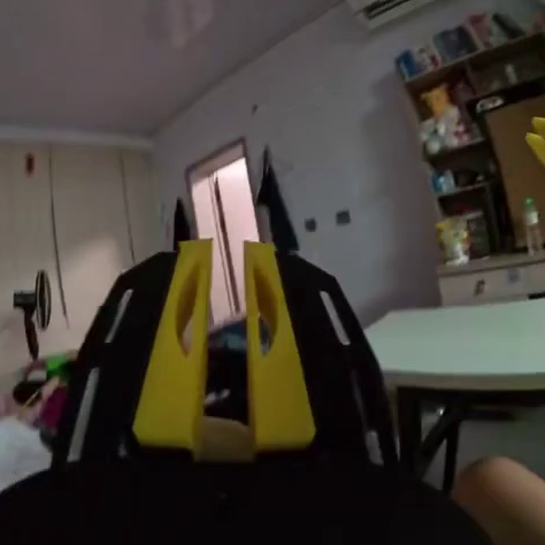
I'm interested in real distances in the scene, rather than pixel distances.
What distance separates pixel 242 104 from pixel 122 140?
168.1 centimetres

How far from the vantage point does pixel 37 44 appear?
1.676 metres

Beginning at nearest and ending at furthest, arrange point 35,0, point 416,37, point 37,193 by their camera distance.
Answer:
point 35,0
point 416,37
point 37,193

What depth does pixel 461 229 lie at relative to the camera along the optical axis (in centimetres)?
180.7

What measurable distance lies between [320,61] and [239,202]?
5.183ft

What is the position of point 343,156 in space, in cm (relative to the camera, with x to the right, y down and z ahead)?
(58.5, -91.9, 245.7)

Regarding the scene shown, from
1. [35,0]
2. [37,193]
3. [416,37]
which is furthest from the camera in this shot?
[37,193]

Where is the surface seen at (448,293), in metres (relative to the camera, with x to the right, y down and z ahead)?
(0.966, 0.130, 1.624)

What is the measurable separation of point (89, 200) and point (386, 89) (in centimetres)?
314.4

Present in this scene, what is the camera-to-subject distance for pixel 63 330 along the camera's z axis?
8.990 ft

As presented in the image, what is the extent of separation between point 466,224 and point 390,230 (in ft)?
2.075

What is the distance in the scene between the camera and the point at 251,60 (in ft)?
9.002

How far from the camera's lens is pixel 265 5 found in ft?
6.630

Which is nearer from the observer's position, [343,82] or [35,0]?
[35,0]

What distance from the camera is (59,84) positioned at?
223.3cm

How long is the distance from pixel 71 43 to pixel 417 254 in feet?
10.461

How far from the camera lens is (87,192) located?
3103 millimetres

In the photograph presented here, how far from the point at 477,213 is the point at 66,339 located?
142.74 inches

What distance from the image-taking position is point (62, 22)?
5.180 feet

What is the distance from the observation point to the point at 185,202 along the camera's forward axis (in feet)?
11.567

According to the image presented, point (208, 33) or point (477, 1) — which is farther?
point (208, 33)

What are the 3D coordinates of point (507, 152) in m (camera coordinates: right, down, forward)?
(1.400, -0.658, 1.524)
